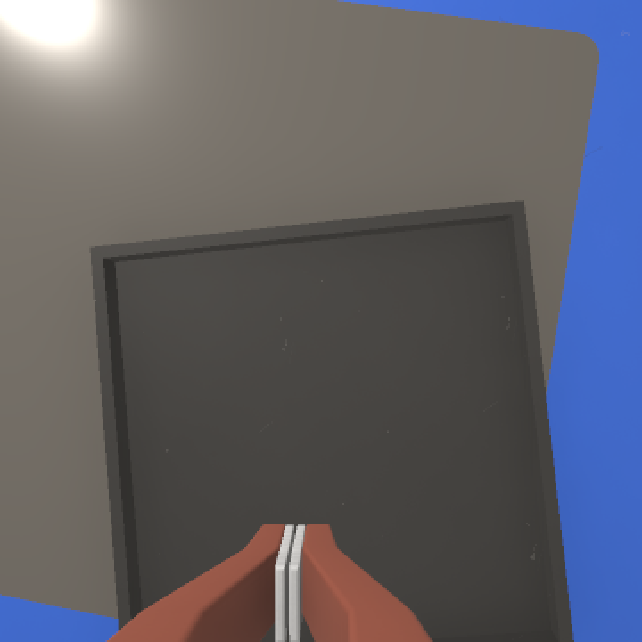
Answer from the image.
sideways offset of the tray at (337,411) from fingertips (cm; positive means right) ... 1.0
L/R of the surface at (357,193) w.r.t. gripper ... right
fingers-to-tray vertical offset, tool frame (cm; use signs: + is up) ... 2.0
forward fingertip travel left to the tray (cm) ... 11.2
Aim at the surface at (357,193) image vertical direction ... up
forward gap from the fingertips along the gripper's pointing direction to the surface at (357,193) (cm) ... 11.7
